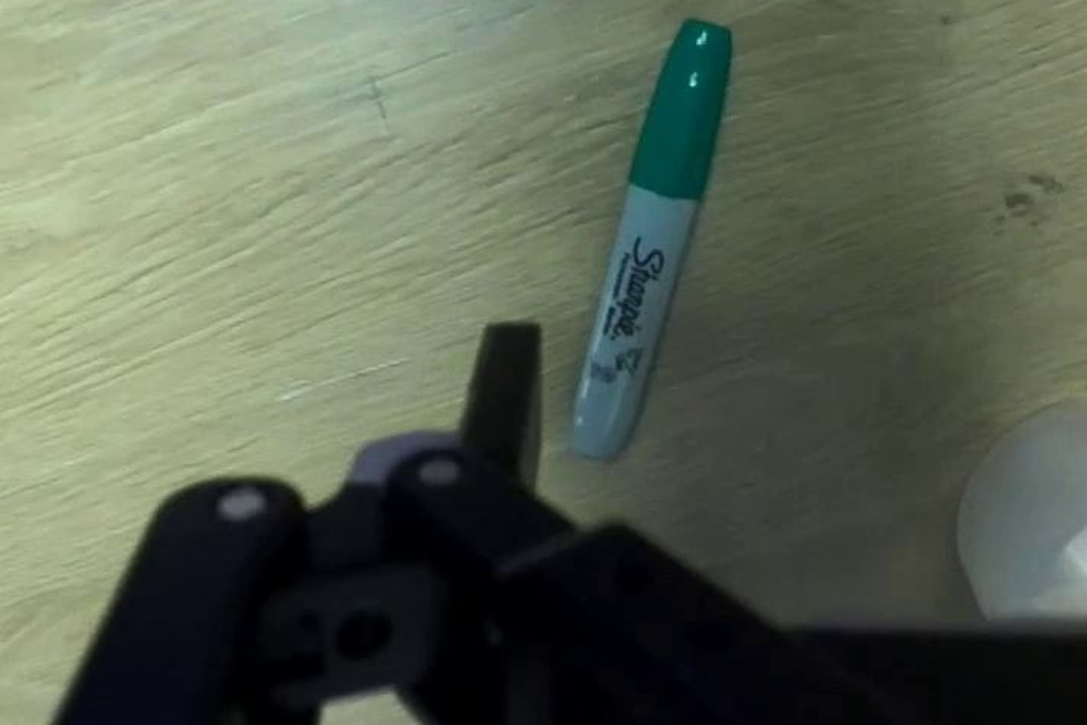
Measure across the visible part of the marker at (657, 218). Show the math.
Real span ~ 14.2 cm
Opposite edges: (598, 458), (706, 24)
Apparent span = sqrt((706 - 598)**2 + (458 - 24)**2) = 447 px
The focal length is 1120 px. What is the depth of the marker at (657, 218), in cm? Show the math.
Depth = focal length * real span / apparent span = 1120 * 14.2 / 447 = 35.6 cm
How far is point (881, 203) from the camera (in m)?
0.364
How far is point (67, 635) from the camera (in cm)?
37.8
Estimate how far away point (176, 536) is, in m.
0.104
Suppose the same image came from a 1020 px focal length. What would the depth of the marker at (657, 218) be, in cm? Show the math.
Depth = focal length * real span / apparent span = 1020 * 14.2 / 447 = 32.4 cm
